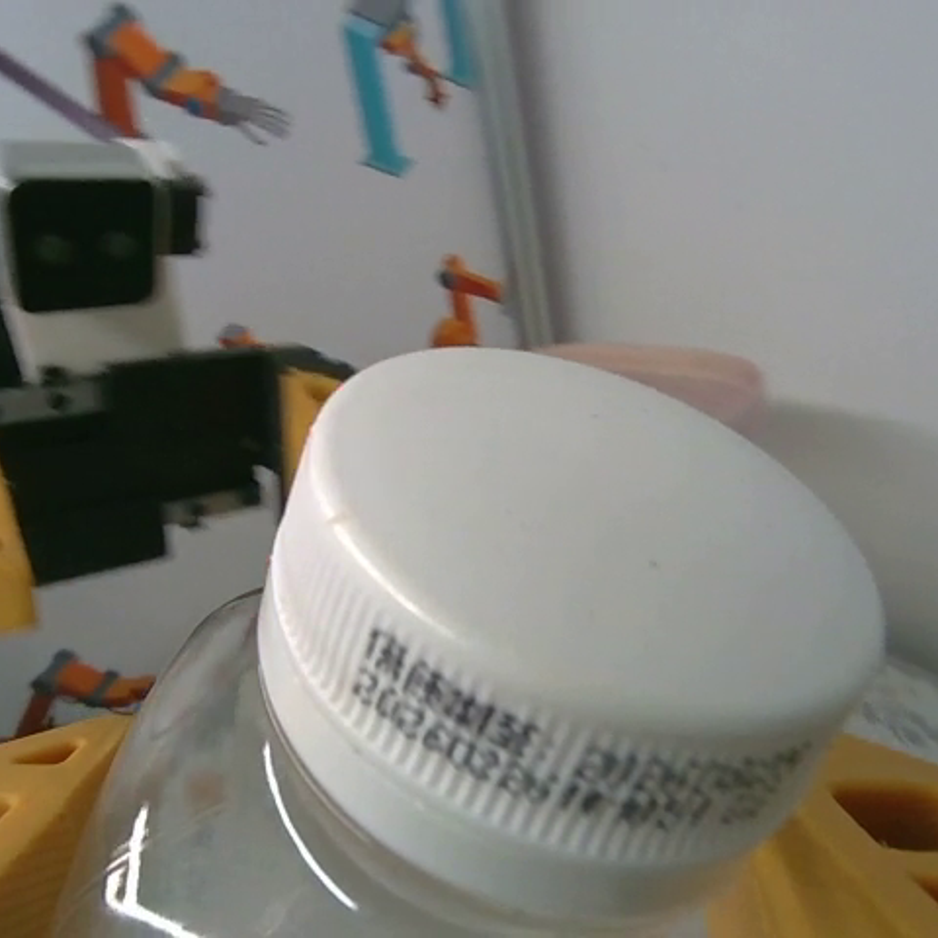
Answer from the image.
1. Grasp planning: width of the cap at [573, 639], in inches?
About 1.7in across.
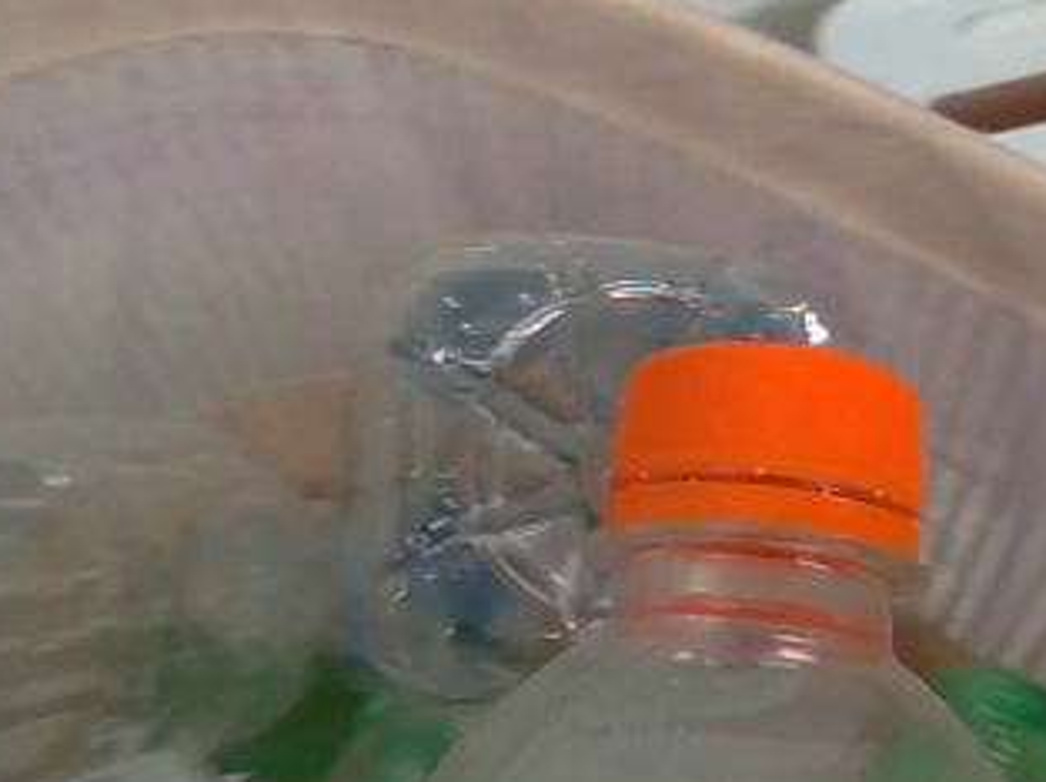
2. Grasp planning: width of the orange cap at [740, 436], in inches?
About 0.6in across.
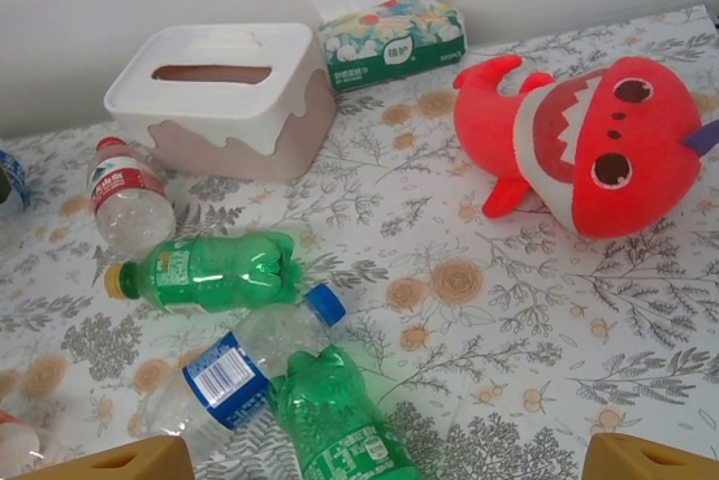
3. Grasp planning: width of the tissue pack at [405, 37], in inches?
About 2.8in across.
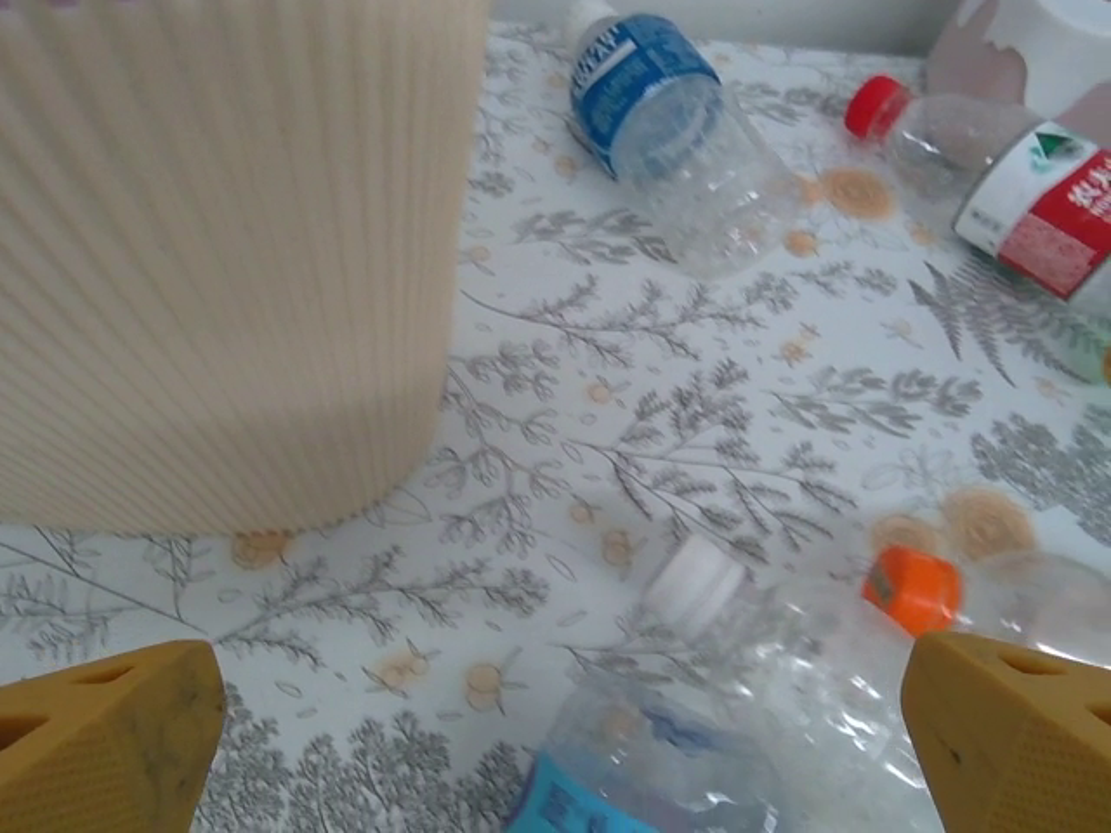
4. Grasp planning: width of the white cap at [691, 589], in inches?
About 1.2in across.
